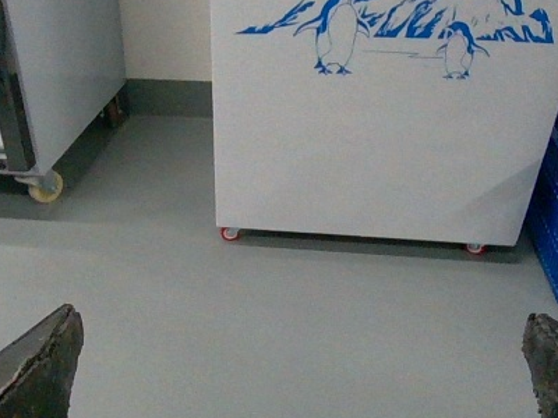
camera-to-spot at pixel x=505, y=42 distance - 74.5 cm
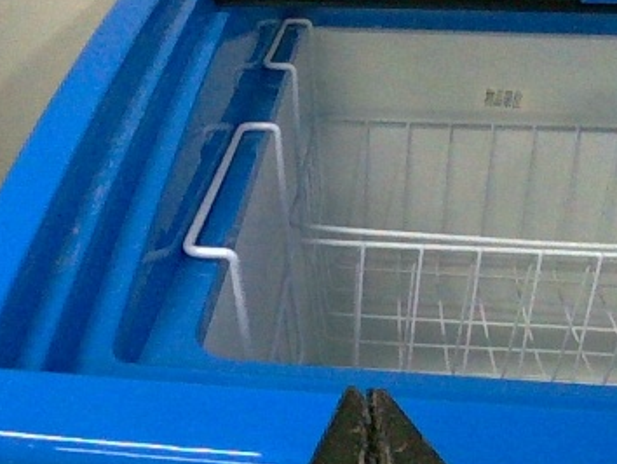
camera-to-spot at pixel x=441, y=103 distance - 66.5 cm
